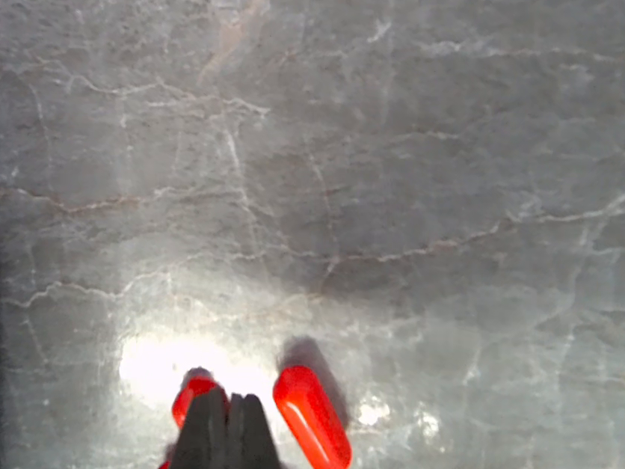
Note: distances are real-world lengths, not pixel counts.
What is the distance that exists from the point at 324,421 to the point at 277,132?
65 millimetres

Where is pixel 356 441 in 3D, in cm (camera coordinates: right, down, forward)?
(0.9, 4.7, 14.3)

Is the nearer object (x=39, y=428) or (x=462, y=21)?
(x=462, y=21)

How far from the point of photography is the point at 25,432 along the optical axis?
14.3cm

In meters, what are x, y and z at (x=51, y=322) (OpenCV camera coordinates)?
(-0.072, 0.023, 0.134)

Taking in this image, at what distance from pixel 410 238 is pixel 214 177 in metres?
0.05

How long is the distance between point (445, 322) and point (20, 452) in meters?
0.12

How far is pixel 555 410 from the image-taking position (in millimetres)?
140

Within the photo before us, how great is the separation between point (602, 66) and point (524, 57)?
0.02m

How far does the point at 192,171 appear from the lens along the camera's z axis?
0.12 m

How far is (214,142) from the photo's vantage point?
0.12 metres

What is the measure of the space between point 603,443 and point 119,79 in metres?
0.14

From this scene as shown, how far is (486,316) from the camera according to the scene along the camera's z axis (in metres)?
0.13

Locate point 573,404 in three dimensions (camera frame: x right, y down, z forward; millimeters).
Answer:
(58, 35, 139)

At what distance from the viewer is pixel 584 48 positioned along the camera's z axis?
11.7cm

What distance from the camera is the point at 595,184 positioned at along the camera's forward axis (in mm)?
125

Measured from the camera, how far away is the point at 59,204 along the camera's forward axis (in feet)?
0.41

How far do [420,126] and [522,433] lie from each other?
7.3 centimetres

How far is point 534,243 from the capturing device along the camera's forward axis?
0.13 meters

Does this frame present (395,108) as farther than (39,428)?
No
